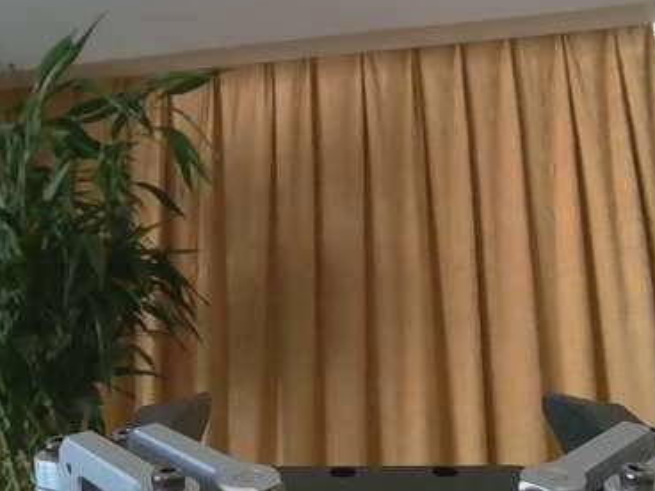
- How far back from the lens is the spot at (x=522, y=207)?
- 2257 mm
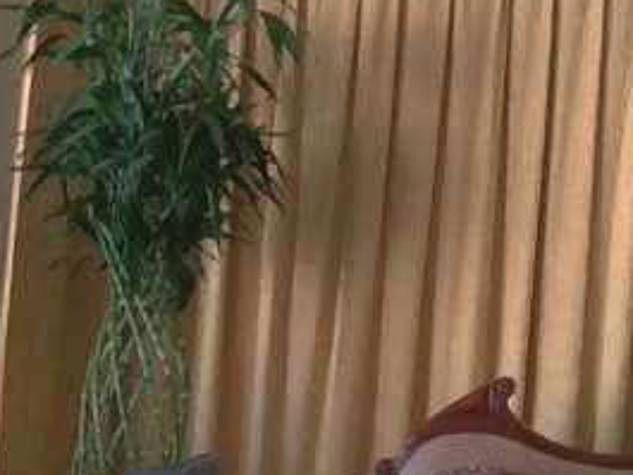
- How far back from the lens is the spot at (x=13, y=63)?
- 3409 mm
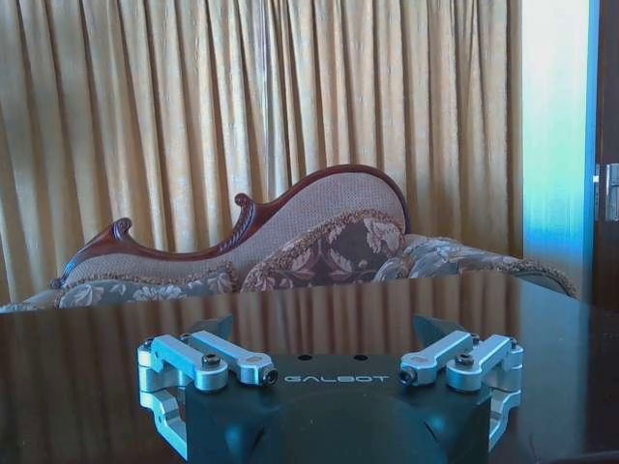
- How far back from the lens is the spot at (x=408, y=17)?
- 2332 mm
